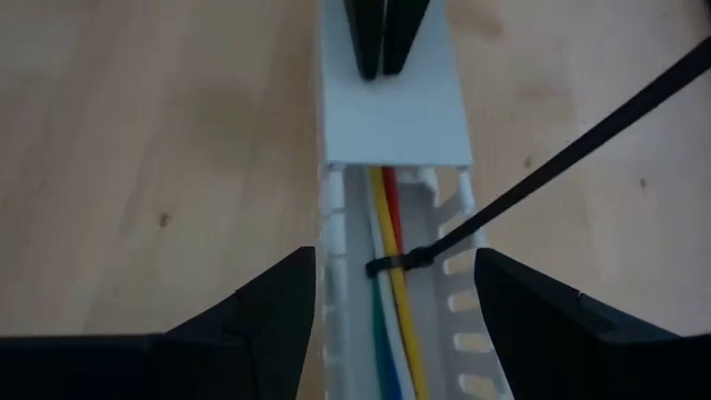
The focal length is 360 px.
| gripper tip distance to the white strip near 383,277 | 3.4 centimetres. |
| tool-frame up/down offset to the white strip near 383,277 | Down: 2.2 centimetres. |
